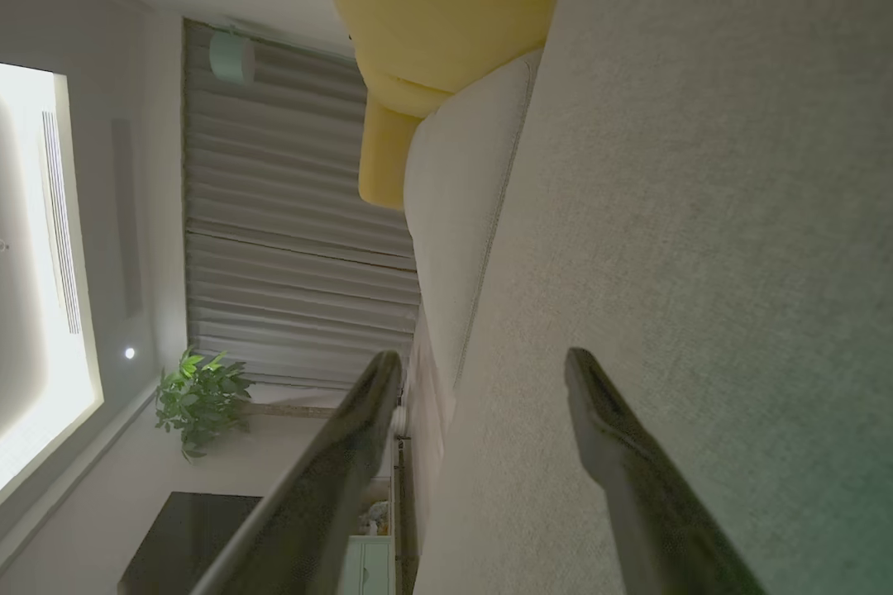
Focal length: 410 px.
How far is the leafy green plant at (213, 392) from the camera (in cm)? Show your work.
Actual size ≈ 68.9 cm
Edge pixels: (175, 428), (243, 365)
Size in pixels = √((243 − 175)² + (428 − 365)²) = 93 px
Distance from the camera = focal length × actual size / size in pixels = 410 × 68.9 / 93 = 303.8 cm
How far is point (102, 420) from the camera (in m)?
2.995
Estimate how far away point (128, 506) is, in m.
2.522
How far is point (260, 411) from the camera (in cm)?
337.9
